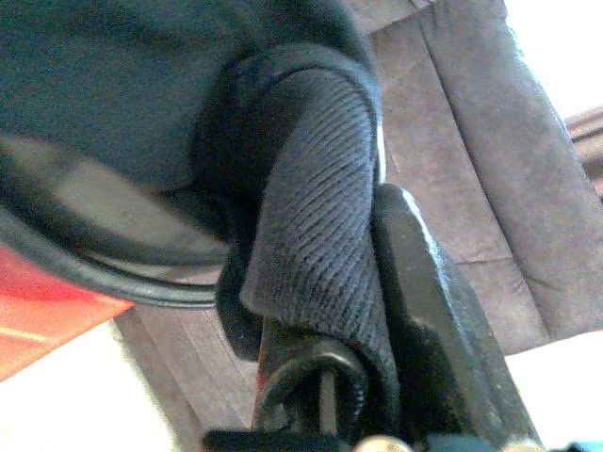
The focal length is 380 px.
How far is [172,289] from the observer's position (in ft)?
0.635

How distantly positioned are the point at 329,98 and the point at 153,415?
956 millimetres

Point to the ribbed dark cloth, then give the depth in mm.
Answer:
(319, 198), 60 mm

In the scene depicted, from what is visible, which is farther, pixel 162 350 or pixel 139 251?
pixel 162 350

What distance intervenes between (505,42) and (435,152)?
0.955ft

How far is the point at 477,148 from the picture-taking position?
2.954 ft

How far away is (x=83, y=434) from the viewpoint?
28.73 inches

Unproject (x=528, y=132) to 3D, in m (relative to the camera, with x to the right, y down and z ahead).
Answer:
(0.515, -0.204, 0.878)

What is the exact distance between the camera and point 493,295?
0.936 metres

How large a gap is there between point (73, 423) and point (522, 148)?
1.097m

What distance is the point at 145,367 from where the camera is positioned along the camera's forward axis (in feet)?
2.388

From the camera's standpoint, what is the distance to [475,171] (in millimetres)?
911

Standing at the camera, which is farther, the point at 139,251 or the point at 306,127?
the point at 139,251

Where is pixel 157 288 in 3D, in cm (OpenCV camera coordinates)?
(-7.2, 3.3, 19.1)

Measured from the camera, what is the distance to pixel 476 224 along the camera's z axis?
3.012 ft

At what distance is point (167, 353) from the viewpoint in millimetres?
633

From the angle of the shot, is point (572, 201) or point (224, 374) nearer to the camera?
point (224, 374)

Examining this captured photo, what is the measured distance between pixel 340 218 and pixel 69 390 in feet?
2.870
